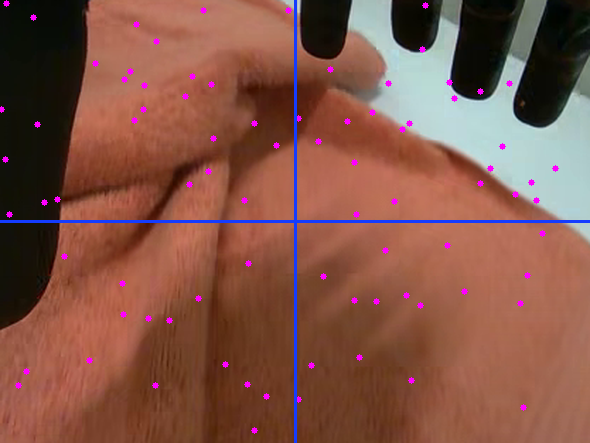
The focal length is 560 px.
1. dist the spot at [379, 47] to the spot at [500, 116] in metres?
0.142
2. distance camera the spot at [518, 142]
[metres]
0.531
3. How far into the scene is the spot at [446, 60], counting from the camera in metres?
0.606
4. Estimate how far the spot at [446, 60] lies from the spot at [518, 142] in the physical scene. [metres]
0.133
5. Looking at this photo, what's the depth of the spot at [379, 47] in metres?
0.585
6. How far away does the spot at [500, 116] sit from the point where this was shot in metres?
0.551
